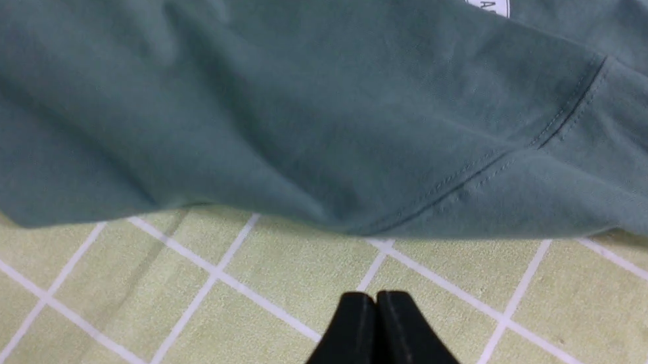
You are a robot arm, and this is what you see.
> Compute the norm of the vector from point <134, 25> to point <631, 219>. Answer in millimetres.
201 mm or so.
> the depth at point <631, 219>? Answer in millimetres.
Maybe 210 mm.
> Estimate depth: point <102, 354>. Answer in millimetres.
212 mm or so.
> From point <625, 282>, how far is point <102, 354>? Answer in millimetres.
The distance is about 184 mm.
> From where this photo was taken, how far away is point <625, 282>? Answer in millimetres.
207 mm.
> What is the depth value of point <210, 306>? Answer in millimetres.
Somewhere near 215 mm.
